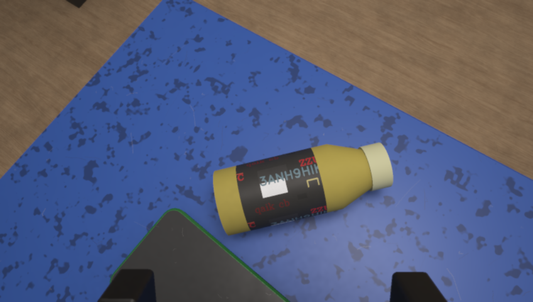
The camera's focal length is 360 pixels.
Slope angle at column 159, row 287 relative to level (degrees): 0
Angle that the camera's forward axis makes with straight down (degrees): 20
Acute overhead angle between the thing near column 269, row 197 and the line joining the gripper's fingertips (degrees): 13
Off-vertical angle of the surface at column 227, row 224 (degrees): 36
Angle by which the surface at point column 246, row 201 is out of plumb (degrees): 69
